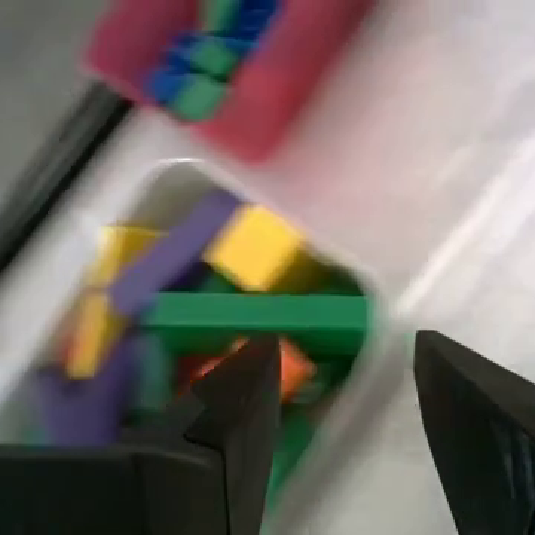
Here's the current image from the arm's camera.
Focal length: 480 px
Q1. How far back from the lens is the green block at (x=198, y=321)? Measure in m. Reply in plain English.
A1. The distance from the camera to the green block at (x=198, y=321) is 0.186 meters.

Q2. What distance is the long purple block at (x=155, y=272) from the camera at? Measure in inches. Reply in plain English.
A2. The long purple block at (x=155, y=272) is at a depth of 8.4 inches.

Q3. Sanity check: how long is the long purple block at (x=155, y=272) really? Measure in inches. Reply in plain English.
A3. The object referred to as the long purple block at (x=155, y=272) is roughly 2.8 inches long.

